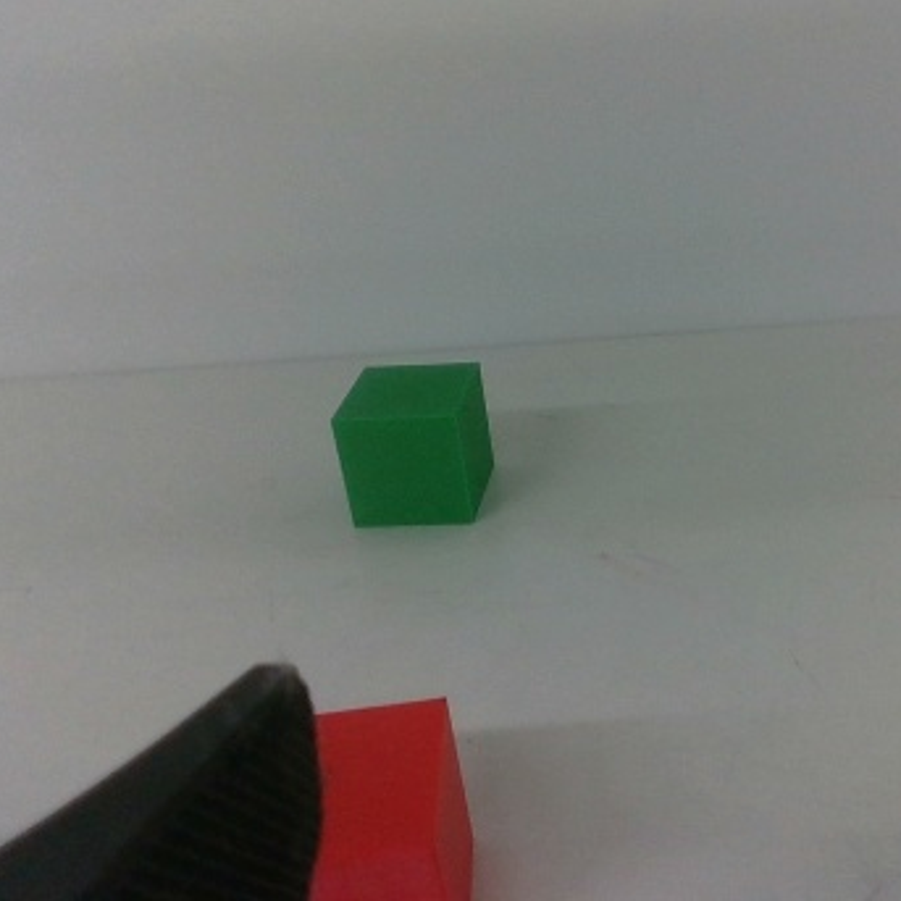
If the camera focused exactly on the red cube near <387, 797>, would the green cube near <413, 447> be blurred because it lies behind the focus or in front of the focus?
Behind the focus.
Suppose a sound pulse were emitted from the camera. Which would it hit sooner, the green cube near <413, 447> or the red cube near <387, 797>?
The red cube.
